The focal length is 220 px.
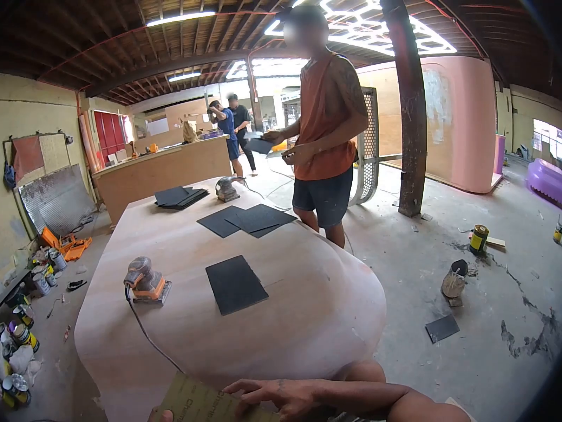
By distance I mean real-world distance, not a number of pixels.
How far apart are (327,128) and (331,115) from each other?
60mm

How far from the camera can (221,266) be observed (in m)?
0.67

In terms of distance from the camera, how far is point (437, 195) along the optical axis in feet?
7.35

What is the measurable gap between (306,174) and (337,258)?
1.449 feet

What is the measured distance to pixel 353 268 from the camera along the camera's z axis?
81.4 centimetres

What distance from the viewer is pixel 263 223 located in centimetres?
93.0

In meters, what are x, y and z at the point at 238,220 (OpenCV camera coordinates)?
(-0.197, 0.044, 0.985)

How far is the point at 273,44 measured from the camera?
14.437 feet

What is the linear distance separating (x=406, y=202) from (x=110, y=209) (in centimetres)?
338.9

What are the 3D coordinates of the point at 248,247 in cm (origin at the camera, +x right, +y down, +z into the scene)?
(-11.4, 13.2, 75.8)

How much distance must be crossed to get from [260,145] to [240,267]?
62.3 centimetres

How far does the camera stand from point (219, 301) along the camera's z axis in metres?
0.54

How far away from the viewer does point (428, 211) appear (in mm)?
1920

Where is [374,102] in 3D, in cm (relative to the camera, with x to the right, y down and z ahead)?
(87.4, -98.1, 166.9)

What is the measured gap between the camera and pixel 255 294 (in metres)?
0.56

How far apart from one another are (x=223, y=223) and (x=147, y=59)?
18.417 ft

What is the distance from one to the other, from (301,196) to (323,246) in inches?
18.26

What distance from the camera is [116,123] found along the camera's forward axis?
19.160ft
